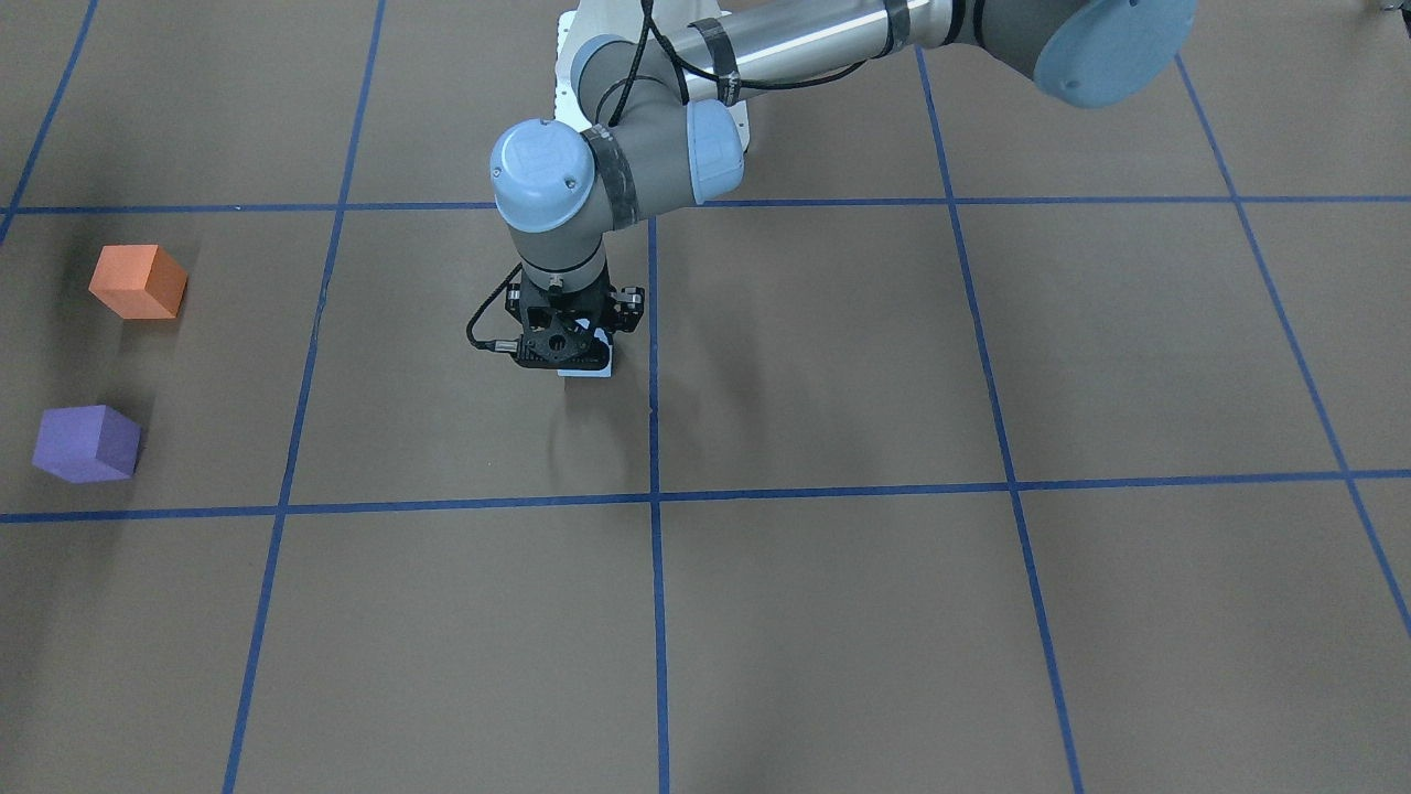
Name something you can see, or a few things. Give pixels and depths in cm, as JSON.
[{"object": "orange foam block", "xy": [133, 281], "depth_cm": 84.3}, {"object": "purple foam block", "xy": [85, 443], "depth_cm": 76.5}, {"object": "white pedestal column", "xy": [635, 20], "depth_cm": 91.0}]
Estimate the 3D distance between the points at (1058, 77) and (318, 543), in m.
0.837
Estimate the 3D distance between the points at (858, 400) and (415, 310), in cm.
54.1
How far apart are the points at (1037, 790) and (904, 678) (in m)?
0.153
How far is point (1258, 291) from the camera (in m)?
0.984
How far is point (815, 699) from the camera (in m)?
0.756
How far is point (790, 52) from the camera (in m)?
0.691
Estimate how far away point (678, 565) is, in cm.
80.5
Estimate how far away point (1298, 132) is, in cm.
111.6
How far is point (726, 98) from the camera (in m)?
0.703
